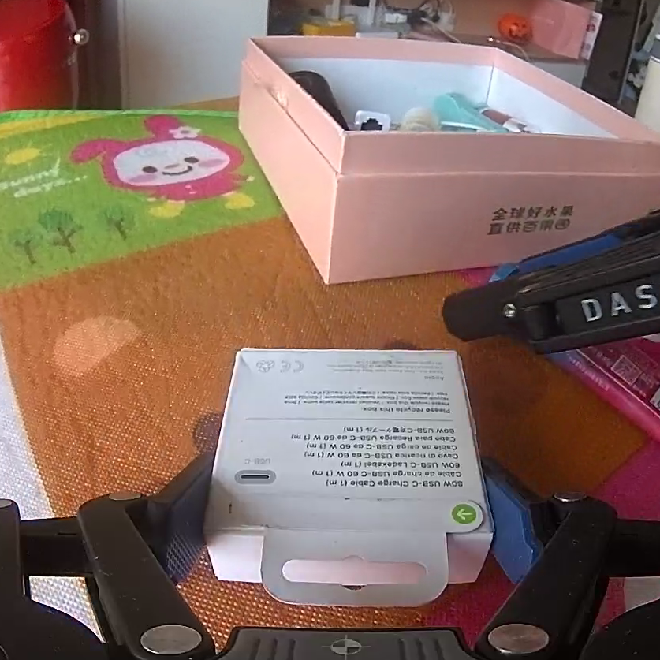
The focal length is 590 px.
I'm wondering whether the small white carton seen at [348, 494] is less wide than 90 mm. yes
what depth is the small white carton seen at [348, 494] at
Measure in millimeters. 129 mm
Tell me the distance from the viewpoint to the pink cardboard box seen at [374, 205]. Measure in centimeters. 23.4 cm
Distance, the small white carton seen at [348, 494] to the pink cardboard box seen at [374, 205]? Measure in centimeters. 13.6 cm
